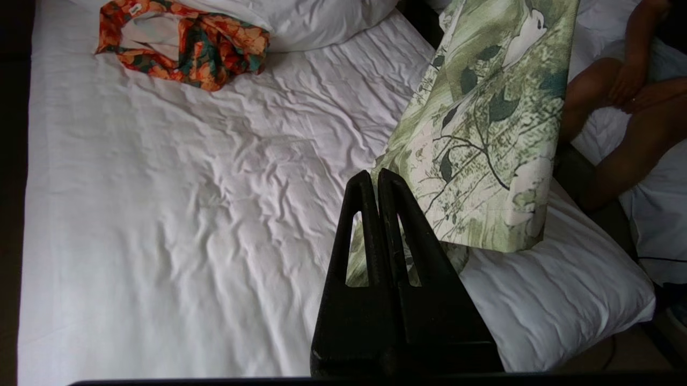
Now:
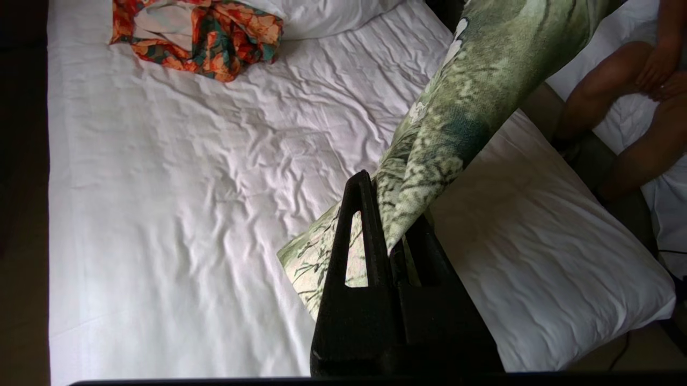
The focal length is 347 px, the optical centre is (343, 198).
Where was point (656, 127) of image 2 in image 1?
[629, 137]
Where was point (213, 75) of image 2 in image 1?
[200, 84]
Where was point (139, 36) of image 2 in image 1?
[126, 46]
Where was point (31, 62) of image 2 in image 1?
[15, 76]
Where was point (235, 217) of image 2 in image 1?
[219, 222]
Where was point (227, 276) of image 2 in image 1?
[209, 280]
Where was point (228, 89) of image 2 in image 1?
[214, 98]
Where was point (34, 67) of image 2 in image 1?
[17, 80]
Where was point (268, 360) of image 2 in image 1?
[250, 365]
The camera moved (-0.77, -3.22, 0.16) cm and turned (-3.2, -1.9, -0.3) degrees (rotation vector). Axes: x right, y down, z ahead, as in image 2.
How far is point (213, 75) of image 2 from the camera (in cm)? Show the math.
Match in image 1: (200, 84)
Lens distortion: small
Corrected for the turn = (200, 84) rotated by (3.2, 1.9, 0.3) degrees = (211, 63)
Disparity in y = 63 − 75 = -12 px
Pixels from centre = 63 − 198 = -135 px
Depth = (focal length × move down − pixels from centre × move ahead) / disparity = (347 × (-3.22) − (-135) × 0.16) / (-12) = (-1117.34 − (-21.6)) / (-12) = -1095.74 / (-12) = 91.3 cm
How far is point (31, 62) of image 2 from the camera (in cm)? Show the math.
Match in image 1: (15, 76)
Lens distortion: small
Corrected for the turn = (15, 76) rotated by (3.2, 1.9, 0.3) degrees = (30, 56)
Disparity in y = 56 − 62 = -6 px, too small to triangulate
Depth ≈ 167.3 cm
